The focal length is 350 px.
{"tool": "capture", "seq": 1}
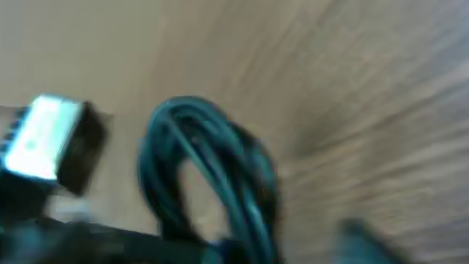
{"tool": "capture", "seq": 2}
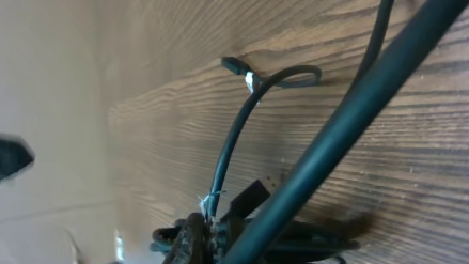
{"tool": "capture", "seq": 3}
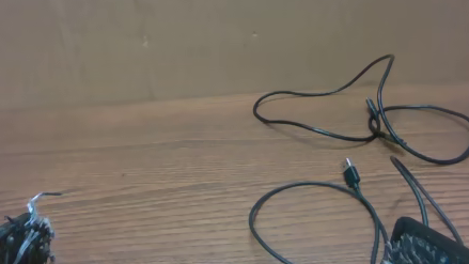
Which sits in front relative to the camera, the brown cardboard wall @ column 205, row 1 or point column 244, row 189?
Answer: Point column 244, row 189
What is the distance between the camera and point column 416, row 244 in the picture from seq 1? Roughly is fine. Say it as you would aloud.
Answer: Twenty centimetres
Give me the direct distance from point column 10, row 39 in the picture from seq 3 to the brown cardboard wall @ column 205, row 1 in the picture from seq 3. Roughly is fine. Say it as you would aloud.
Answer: Thirty-six centimetres
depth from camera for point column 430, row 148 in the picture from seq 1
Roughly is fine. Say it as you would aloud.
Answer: Nineteen centimetres
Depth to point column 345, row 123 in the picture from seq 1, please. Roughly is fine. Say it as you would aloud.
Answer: Twenty-four centimetres
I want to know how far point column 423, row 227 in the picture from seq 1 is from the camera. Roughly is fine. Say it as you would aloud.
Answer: Nineteen centimetres
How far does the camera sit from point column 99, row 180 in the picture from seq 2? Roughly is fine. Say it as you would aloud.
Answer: Eighty-three centimetres
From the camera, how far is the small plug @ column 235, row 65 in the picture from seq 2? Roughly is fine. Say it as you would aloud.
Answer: Twenty-seven centimetres
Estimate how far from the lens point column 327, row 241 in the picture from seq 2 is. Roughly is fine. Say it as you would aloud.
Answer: Nineteen centimetres
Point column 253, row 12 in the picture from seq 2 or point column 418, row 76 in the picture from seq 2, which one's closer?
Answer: Point column 418, row 76 in the picture from seq 2
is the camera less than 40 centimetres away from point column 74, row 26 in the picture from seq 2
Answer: No
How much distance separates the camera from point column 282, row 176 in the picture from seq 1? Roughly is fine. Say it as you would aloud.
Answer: Thirty centimetres
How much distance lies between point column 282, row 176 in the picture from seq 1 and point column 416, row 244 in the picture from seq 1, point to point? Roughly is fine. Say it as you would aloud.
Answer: Twelve centimetres
